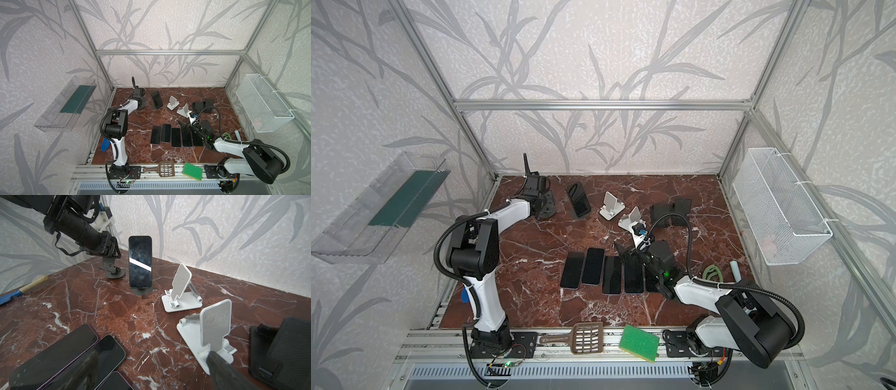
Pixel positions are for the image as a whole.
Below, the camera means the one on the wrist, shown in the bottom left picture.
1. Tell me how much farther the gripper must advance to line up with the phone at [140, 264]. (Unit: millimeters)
About 275 mm.
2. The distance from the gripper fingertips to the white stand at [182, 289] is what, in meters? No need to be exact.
About 0.20 m.
